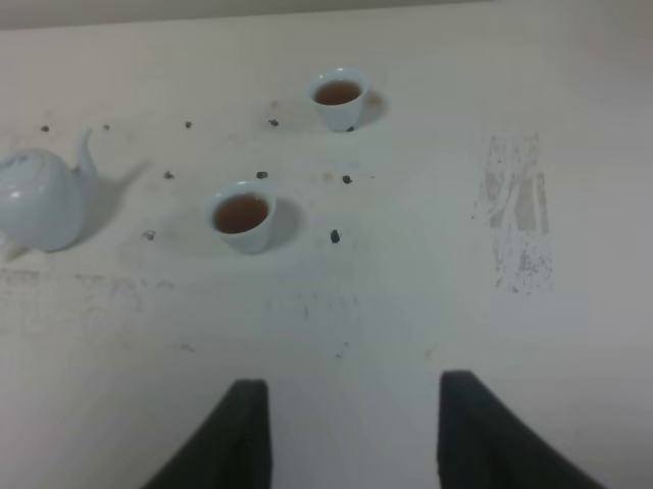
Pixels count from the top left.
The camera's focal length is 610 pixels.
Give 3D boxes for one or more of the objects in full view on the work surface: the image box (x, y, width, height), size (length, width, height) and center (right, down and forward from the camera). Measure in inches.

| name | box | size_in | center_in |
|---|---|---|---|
| white tea cup | [206, 180, 71, 74] | [2.1, 1.9, 1.7] | [-2.5, -0.6, 19.0] |

